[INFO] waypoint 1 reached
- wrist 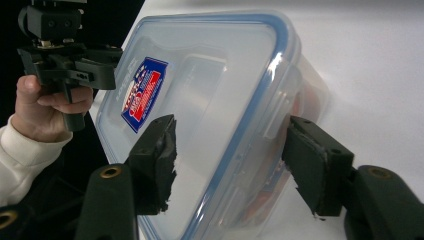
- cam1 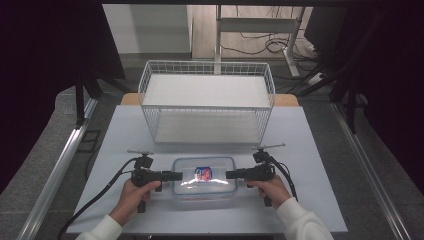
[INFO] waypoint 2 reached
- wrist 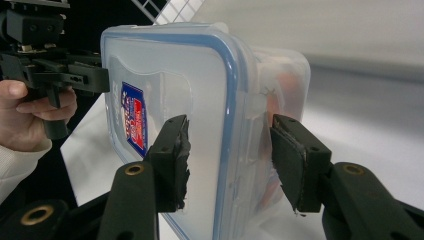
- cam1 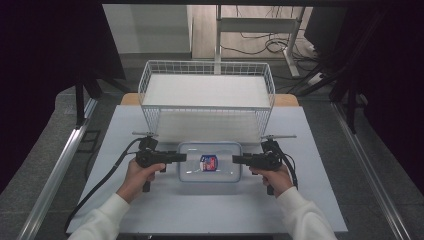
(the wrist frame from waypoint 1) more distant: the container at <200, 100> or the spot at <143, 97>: The spot at <143, 97>.
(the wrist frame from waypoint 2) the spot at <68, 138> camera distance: 483 mm.
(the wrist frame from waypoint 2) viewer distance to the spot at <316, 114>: 186 mm.
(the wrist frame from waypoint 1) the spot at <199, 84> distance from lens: 115 mm.
